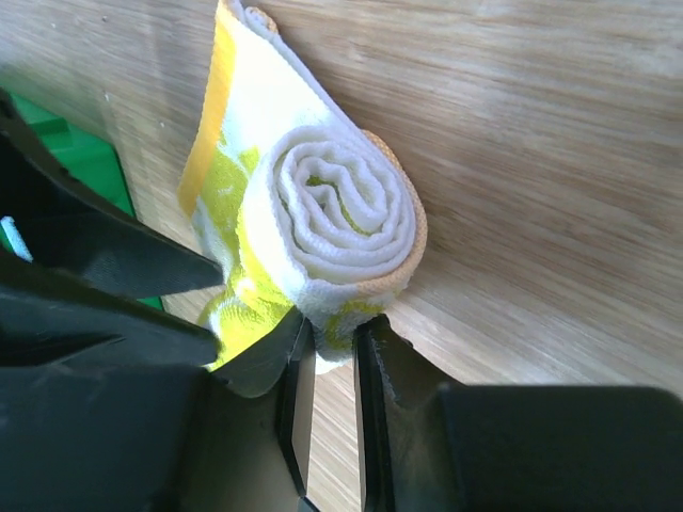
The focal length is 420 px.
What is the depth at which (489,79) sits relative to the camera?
10.1 centimetres

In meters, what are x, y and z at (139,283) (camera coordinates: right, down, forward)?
(-0.098, 0.013, 0.199)

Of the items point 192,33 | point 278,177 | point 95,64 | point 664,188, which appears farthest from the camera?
point 95,64

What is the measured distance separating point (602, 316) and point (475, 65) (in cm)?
7.2

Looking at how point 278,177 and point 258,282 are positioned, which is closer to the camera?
point 278,177

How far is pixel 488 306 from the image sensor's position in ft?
0.43

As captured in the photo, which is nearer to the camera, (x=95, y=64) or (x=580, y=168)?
(x=580, y=168)

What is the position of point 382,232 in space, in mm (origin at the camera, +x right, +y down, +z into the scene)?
(11, -6, 114)

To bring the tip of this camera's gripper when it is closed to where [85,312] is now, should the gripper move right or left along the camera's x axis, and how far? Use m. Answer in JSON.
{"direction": "left", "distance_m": 0.085}

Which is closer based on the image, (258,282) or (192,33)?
(258,282)

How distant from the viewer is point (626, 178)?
9.1 centimetres

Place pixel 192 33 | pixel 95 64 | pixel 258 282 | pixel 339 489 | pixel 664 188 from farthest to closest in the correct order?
pixel 339 489, pixel 95 64, pixel 192 33, pixel 258 282, pixel 664 188

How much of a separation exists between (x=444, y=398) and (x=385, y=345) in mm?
62

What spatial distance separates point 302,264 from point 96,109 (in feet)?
0.82

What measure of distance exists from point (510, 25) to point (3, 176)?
0.606ft

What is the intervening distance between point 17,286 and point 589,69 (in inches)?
6.47

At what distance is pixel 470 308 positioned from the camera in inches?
5.34

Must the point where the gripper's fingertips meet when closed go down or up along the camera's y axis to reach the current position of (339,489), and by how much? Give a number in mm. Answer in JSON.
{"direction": "down", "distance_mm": 136}

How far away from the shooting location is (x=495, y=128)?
10.5cm

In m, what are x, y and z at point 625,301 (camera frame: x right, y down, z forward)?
(0.070, 0.011, 0.102)

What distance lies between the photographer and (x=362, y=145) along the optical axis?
0.12 meters

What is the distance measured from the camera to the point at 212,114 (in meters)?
0.17

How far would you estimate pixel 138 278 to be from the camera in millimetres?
198

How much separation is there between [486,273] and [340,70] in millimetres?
77

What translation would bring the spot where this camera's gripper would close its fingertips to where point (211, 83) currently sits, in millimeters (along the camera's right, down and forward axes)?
(-48, -85, 13)

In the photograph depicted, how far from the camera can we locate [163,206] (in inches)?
10.60

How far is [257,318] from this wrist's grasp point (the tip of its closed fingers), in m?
0.03
